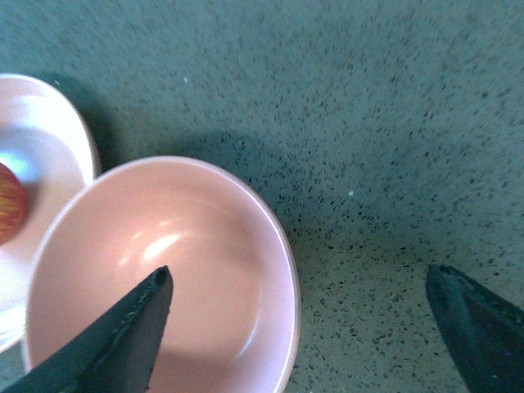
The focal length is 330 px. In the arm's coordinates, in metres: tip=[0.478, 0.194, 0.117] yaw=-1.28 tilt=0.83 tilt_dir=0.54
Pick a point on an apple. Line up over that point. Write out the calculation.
Apple: pixel (11, 213)
Where the gripper would land: (302, 277)
Offset right in the picture: about -0.189 m
Offset up in the picture: about 0.040 m
Picture right, in the arm's axes = (cos(yaw), sin(yaw)) = (cos(-1.28), sin(-1.28)) = (0.287, -0.958)
Picture up, in the arm's axes = (-sin(yaw), cos(yaw)) = (0.958, 0.287)
Move = offset right * picture right + offset up * picture up = -0.189 * (0.287, -0.958) + 0.040 * (0.958, 0.287) = (-0.016, 0.193) m
New position = tip + move = (0.478, 0.194) + (-0.016, 0.193) = (0.462, 0.387) m
Distance to move = sqrt((-0.016)^2 + 0.193^2) = 0.194 m
Lined up to begin with (within 0.02 m)? 0.194 >= 0.02, so no
